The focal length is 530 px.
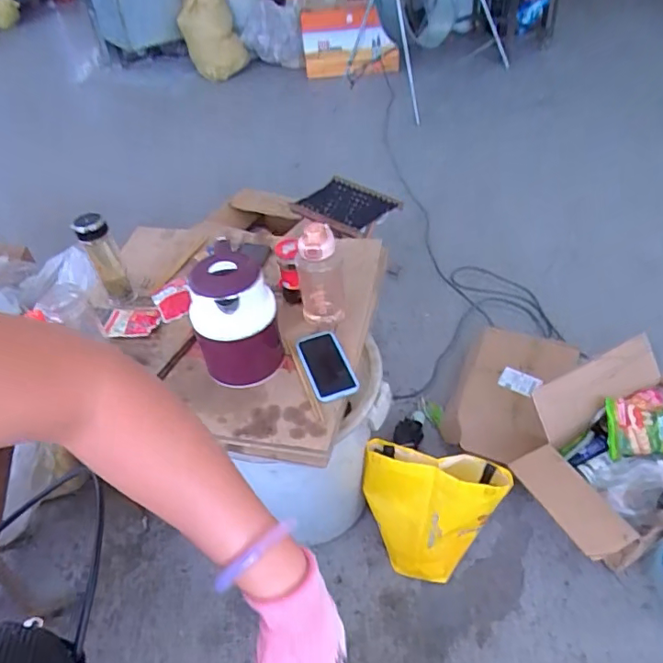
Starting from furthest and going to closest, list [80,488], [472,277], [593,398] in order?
1. [472,277]
2. [80,488]
3. [593,398]

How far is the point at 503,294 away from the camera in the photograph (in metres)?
1.903

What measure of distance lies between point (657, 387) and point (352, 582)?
0.862 meters

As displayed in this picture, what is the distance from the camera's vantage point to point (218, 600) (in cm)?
122.0

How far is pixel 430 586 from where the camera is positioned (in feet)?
3.911

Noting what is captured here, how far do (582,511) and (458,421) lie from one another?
0.436 meters

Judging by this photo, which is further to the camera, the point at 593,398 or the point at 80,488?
the point at 80,488

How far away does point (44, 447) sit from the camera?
1321 mm

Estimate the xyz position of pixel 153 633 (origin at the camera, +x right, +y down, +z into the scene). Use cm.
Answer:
(-40.0, 67.8, 117.4)

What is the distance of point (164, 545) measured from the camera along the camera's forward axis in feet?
4.329

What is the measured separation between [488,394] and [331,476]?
606 millimetres

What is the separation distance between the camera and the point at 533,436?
1371 mm

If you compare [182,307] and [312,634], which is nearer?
[312,634]

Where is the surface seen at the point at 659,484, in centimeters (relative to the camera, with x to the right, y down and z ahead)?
(67.9, 31.7, 111.4)

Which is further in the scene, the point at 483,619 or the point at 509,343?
the point at 509,343

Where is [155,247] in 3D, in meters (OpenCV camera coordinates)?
(-0.466, -0.221, 1.408)

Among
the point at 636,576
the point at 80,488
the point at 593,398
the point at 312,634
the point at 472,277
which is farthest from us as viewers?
the point at 472,277

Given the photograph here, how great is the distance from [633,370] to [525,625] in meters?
0.631

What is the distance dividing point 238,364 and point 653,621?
3.335 feet

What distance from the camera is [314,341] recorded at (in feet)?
3.588

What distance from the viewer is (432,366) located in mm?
1701

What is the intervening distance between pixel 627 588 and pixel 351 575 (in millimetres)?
597

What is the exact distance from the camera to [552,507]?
3.666ft
